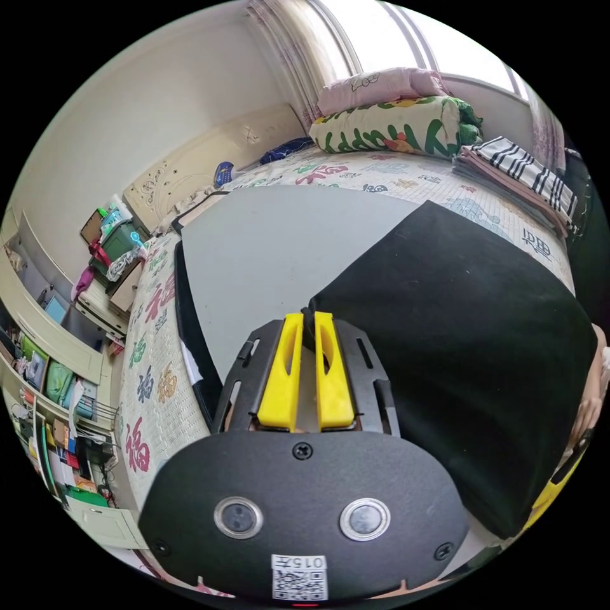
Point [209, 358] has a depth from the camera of 0.440 metres.
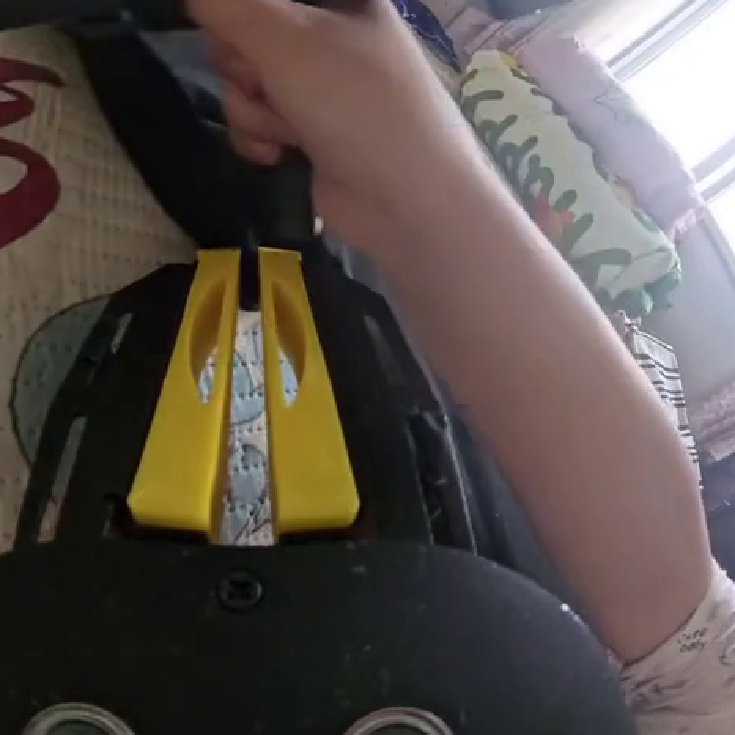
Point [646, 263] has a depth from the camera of 2.083 metres.
